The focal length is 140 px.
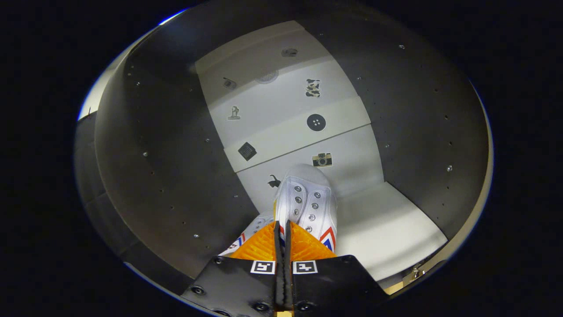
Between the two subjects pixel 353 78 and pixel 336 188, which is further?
pixel 336 188

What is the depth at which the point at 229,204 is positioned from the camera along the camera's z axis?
0.914 ft

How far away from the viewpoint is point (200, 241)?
17.4 cm

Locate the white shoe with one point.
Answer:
[305,198]

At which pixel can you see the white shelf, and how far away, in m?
[387,228], 0.162 m

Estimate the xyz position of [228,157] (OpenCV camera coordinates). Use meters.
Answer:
(-0.138, -0.019, 0.331)

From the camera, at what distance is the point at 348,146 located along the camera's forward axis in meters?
0.28

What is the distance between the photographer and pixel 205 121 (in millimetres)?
294

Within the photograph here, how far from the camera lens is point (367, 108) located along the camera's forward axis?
244 mm

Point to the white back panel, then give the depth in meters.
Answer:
(282, 110), 0.286 meters

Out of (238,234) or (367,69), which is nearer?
(367,69)

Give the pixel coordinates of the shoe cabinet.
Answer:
(167, 145)

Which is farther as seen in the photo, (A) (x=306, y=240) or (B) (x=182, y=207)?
(B) (x=182, y=207)

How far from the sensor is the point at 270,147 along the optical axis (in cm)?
30.9

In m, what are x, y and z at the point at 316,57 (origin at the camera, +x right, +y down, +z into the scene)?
(0.069, -0.281, 0.236)

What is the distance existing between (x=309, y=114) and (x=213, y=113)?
23.8 cm

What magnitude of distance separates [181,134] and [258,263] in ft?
0.90

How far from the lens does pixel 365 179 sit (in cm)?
29.1

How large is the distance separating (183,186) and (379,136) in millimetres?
379

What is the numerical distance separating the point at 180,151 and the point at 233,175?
0.490ft

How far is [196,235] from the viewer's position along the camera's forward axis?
0.571 ft
